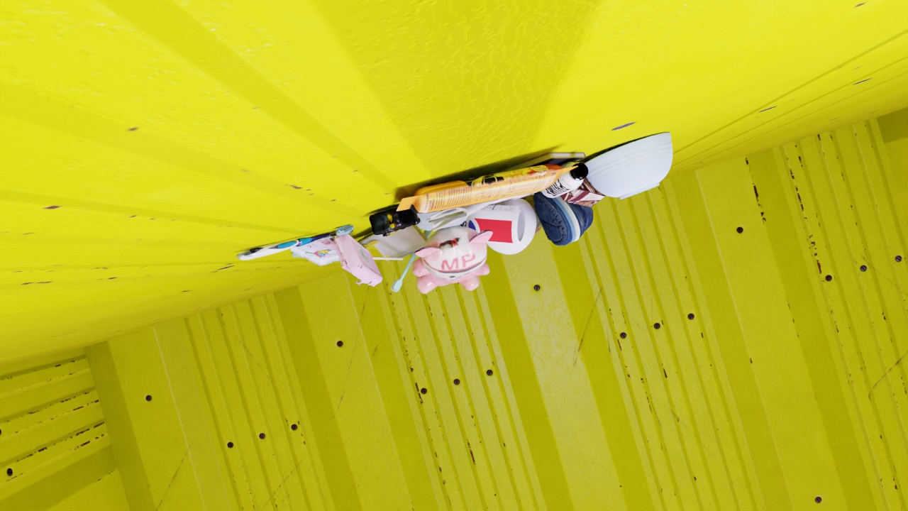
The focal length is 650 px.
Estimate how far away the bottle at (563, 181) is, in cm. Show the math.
Edges: (546, 197), (587, 167)
True size parallel to the image plane ≈ 7.5 cm
Size in pixels = √((587 − 546)² + (197 − 167)²) = 51 px
Distance from the camera = focal length × true size ÷ size in pixels = 650 × 7.5 ÷ 51 = 95.6 cm
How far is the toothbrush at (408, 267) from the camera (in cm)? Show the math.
Edges: (417, 247), (393, 292)
True size parallel to the image plane ≈ 10.2 cm
Size in pixels = √((417 − 393)² + (292 − 247)²) = 51 px
Distance from the camera = focal length × true size ÷ size in pixels = 650 × 10.2 ÷ 51 = 130.0 cm
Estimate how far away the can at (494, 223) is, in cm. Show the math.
Edges: (468, 224), (516, 224)
True size parallel to the image plane ≈ 9.0 cm
Size in pixels = 516 − 468 = 48 px
Distance from the camera = focal length × true size ÷ size in pixels = 650 × 9.0 ÷ 48 = 121.9 cm
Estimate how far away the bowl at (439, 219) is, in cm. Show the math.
Edges: (417, 224), (467, 216)
True size parallel to the image plane ≈ 8.5 cm
Size in pixels = √((467 − 417)² + (224 − 216)²) = 51 px
Distance from the camera = focal length × true size ÷ size in pixels = 650 × 8.5 ÷ 51 = 108.3 cm
